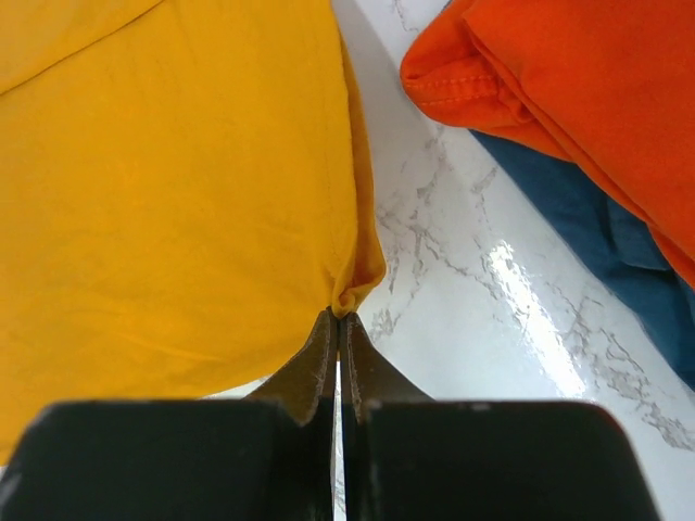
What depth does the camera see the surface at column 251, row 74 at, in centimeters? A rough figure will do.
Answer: 24 centimeters.
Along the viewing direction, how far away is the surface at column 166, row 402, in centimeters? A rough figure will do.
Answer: 3 centimeters.
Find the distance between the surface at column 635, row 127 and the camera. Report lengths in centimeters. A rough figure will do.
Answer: 15 centimeters.
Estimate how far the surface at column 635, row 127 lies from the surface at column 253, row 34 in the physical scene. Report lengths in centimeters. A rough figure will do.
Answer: 19 centimeters.
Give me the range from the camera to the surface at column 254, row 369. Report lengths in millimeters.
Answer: 253 millimeters.
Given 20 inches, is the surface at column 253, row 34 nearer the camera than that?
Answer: Yes.
